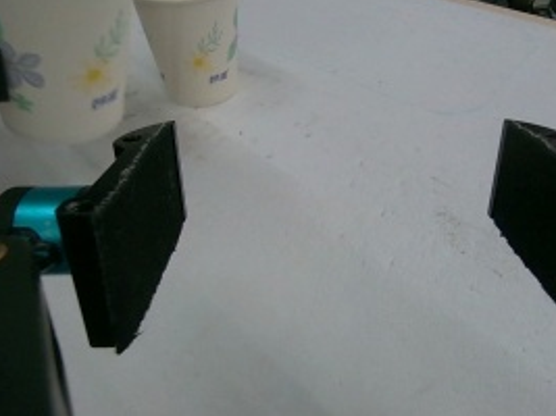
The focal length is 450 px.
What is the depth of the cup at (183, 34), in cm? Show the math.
Actual size ~ 5.7 cm
Edge pixels: (145, 34), (235, 36)
Size in the image = sqrt((235 - 145)**2 + (36 - 34)**2) = 90 px
Distance = focal length * actual size / size in the image = 450 * 5.7 / 90 = 28.5 cm
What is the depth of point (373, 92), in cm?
33.6
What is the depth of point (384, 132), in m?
0.298
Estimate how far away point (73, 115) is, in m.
0.195
